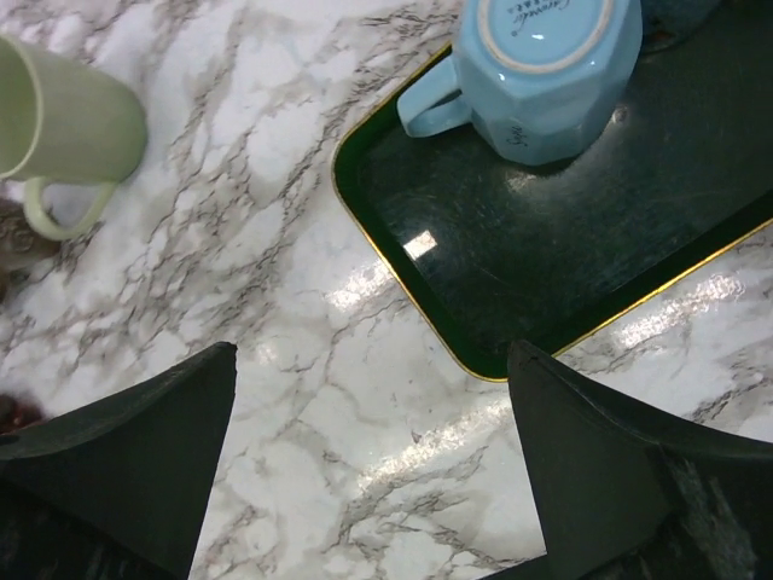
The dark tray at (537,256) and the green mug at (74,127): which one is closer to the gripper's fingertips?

the dark tray

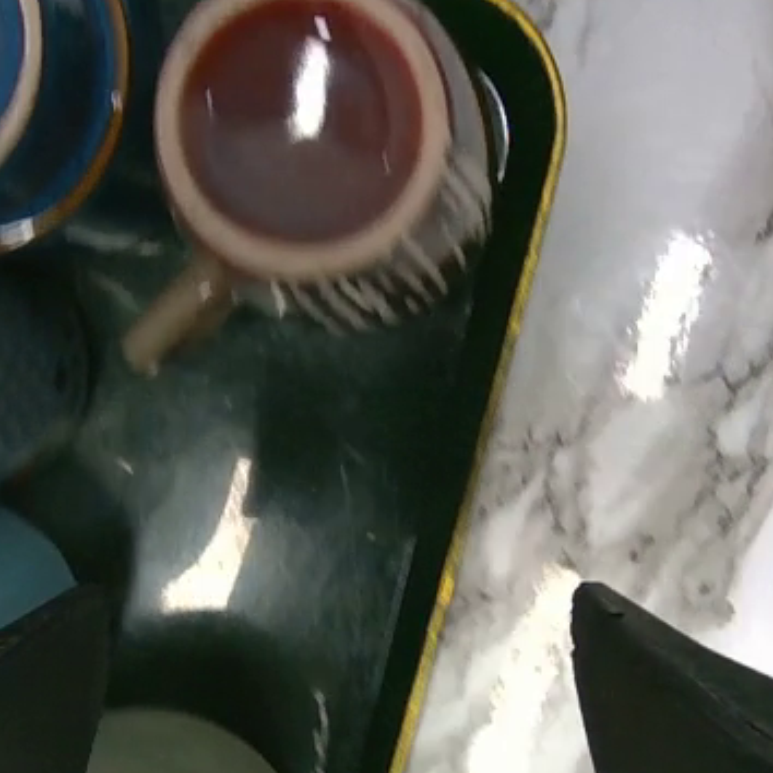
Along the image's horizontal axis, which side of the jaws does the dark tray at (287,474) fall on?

left

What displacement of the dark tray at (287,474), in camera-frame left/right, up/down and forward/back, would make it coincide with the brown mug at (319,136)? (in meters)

right 0.015 m, then up 0.045 m, then back 0.105 m

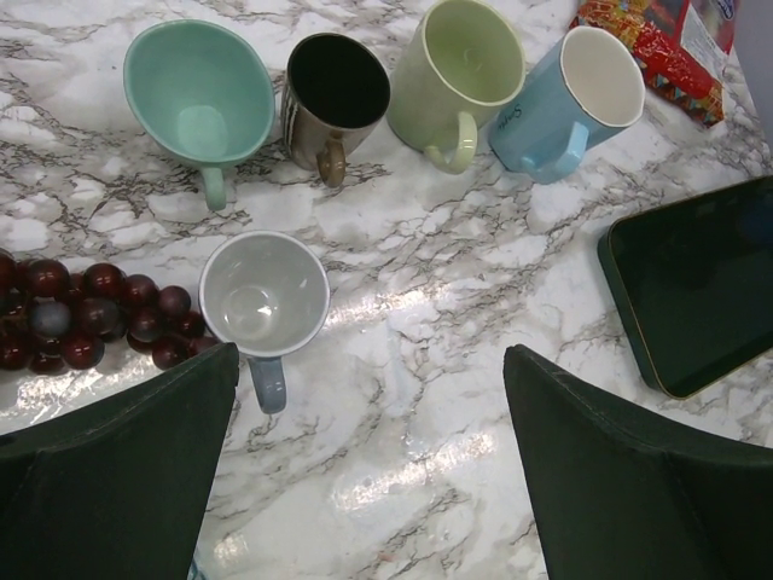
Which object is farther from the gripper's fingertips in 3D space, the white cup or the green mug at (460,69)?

the green mug

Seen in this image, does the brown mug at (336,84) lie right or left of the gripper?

left

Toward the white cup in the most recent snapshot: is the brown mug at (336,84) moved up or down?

down

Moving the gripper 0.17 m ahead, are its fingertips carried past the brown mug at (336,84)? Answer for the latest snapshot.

no

